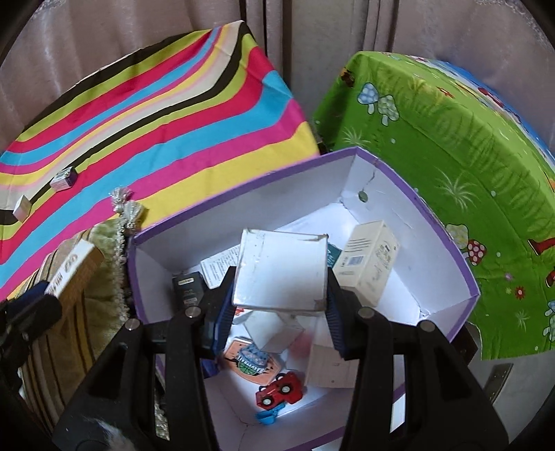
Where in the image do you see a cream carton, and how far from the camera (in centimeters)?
(368, 264), 21.5 centimeters

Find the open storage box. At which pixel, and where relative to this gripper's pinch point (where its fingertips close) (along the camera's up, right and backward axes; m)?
(447, 250), offset (-0.002, 0.183, -0.051)

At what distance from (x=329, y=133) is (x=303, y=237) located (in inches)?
18.61

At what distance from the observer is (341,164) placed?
0.263 metres

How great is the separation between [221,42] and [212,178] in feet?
1.293

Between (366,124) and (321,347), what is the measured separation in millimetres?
419

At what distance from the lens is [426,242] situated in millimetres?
210

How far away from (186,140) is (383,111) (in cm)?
36.0

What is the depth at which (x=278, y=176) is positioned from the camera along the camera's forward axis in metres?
0.230

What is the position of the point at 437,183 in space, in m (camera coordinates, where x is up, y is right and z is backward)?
(0.060, 0.290, -0.315)

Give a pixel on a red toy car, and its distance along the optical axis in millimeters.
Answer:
(279, 390), 167 millimeters

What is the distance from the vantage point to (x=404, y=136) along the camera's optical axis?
0.337 m

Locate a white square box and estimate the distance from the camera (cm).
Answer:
(281, 271), 9.5 cm

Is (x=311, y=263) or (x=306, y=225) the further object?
(x=306, y=225)

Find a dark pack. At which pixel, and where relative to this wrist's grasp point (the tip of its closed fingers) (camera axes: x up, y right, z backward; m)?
(187,288), offset (-0.049, -0.111, -0.094)

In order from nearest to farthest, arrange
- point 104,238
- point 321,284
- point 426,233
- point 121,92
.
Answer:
point 321,284 < point 104,238 < point 426,233 < point 121,92

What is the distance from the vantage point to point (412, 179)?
0.366 m

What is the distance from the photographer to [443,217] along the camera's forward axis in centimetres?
33.1

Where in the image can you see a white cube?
(23, 207)

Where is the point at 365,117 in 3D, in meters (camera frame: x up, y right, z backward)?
(0.206, 0.177, -0.389)

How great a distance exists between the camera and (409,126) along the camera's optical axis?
0.316 m

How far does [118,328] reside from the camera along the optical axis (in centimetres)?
10.9

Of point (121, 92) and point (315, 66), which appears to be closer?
point (121, 92)
